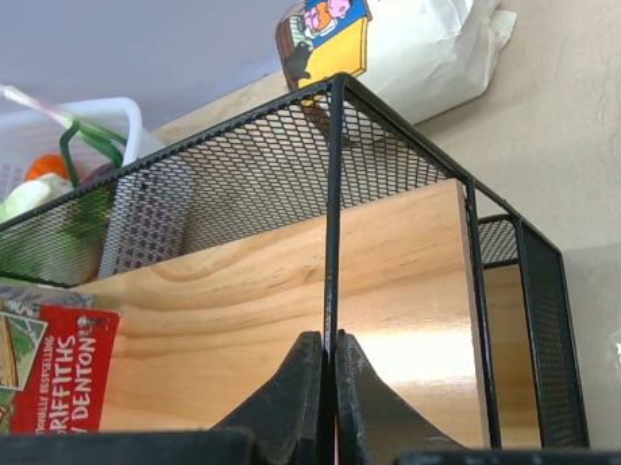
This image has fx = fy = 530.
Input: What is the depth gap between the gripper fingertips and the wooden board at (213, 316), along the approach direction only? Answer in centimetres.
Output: 8.0cm
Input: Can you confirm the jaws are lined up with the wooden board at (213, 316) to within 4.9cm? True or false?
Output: false
